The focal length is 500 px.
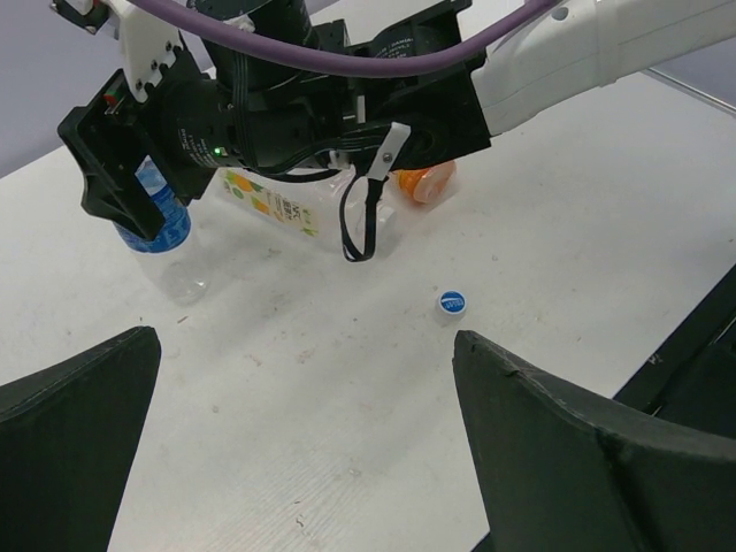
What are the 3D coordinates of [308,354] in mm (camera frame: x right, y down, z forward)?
(-61, 80, 502)

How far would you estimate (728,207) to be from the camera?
0.617 metres

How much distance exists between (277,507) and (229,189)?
0.352 m

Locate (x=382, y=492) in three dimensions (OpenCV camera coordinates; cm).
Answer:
(1.2, 18.9, 43.4)

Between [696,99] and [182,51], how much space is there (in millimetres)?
702

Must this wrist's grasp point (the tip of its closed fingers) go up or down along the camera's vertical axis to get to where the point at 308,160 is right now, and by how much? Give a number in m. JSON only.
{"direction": "up", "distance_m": 0.088}

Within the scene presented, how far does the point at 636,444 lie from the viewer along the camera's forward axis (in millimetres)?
70

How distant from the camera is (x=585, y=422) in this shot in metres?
0.083

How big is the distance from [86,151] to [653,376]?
52.2 cm

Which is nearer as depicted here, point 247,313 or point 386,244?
point 247,313

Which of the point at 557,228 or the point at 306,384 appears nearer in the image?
the point at 306,384

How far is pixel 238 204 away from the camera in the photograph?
607 mm

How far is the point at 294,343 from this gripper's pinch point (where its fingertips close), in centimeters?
36.8

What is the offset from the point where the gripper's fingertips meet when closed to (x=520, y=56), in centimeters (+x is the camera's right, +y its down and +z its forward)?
(9.7, -13.1, 11.6)

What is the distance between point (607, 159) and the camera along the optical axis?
2.154ft

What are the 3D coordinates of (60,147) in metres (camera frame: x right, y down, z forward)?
(-0.430, -0.180, 0.656)

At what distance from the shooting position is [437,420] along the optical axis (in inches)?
18.49

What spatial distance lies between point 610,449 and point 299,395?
0.429 metres

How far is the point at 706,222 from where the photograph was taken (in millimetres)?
605

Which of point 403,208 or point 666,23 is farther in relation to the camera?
point 403,208

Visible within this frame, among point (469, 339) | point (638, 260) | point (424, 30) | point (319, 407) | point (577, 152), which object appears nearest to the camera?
point (469, 339)

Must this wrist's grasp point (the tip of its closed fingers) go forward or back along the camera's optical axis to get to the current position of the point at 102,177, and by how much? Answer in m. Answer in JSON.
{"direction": "forward", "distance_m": 0.150}

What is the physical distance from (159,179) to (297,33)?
0.164 meters

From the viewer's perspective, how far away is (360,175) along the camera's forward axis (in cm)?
29.6

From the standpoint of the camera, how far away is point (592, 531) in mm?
75

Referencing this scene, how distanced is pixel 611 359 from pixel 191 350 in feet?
1.381

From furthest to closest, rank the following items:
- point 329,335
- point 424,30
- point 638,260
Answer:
point 638,260, point 329,335, point 424,30
